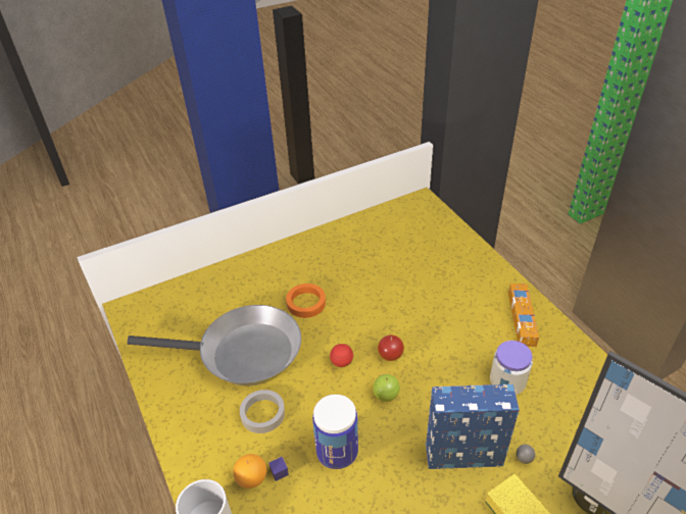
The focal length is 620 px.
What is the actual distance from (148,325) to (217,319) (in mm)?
193

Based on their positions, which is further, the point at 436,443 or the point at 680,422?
the point at 436,443

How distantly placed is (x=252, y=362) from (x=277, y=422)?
19.1 centimetres

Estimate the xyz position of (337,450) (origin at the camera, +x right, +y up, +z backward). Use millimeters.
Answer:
(-11, -387, -1251)

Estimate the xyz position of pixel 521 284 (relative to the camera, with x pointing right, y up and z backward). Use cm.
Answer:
(47.2, -7.2, -163.2)

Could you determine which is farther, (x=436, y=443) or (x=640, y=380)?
(x=436, y=443)

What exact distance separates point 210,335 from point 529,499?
2.691 feet

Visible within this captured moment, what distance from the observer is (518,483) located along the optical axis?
48.20 inches

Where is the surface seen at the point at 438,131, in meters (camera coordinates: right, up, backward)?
(0.334, 0.441, -2.171)

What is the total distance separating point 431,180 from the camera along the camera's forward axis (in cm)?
233.4

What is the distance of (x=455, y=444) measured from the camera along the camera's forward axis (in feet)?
4.04

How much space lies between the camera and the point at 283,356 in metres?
1.53

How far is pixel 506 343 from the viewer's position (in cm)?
140.6

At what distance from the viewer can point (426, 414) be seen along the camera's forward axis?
4.580 feet

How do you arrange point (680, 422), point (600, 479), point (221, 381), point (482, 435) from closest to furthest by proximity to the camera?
point (680, 422), point (600, 479), point (482, 435), point (221, 381)

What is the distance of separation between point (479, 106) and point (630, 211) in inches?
26.43

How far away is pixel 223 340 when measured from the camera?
157.3 cm

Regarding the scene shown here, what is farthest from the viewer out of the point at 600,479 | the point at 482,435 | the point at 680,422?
the point at 482,435

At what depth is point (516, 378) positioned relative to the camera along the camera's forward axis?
4.512ft

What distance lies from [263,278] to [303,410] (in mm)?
445

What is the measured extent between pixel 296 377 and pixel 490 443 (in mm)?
484

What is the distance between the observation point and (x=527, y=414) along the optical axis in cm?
138.5
